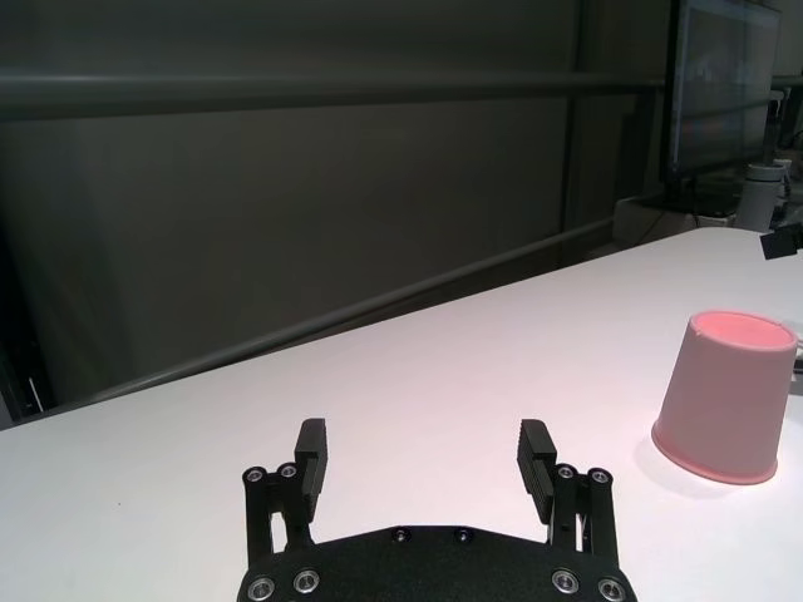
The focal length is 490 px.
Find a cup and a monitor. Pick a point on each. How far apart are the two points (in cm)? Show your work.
Cup: pixel (718, 425), depth ≈ 26.5 cm
Monitor: pixel (723, 40), depth ≈ 106.7 cm
Difference in the image plane ≈ 83.5 cm
Depth difference = 106.7 - 26.5 = 80.2 cm
Straight-line distance = √(difference in the image plane² + depth difference²) = √(83.5² + 80.2²) = 115.8 cm
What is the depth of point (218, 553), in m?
0.24
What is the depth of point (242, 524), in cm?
26.1
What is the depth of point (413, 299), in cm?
99.7
